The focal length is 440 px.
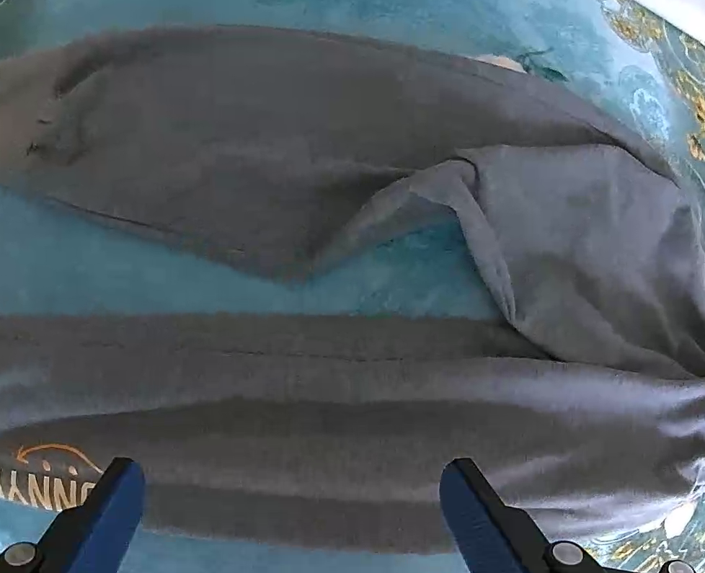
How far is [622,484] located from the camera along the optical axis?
25.9cm

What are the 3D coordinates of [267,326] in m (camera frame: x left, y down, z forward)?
(0.052, 0.025, 0.268)

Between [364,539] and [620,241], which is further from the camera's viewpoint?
[620,241]

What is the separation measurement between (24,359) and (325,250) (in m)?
0.213

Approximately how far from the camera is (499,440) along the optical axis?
10.38 inches

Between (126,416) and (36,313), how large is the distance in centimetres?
9.8

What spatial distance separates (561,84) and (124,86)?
1.072 feet

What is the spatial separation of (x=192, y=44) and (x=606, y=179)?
0.319 meters

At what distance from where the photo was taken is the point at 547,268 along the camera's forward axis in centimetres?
27.9

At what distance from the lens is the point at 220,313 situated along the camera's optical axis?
0.867ft

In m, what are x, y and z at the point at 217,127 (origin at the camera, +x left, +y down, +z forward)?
(0.084, -0.106, 0.267)

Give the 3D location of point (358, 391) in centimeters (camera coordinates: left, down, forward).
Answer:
(-0.4, 6.4, 26.7)

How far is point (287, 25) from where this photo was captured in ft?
0.899

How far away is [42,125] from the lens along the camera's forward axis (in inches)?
9.65

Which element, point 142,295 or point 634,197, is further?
point 634,197

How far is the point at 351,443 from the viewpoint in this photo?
0.257 m

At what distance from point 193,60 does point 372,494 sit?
311mm

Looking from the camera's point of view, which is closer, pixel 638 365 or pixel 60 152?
pixel 60 152

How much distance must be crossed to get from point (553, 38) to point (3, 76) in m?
0.440

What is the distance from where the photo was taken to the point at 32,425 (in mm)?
233

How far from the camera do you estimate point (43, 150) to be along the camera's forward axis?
24.6 cm
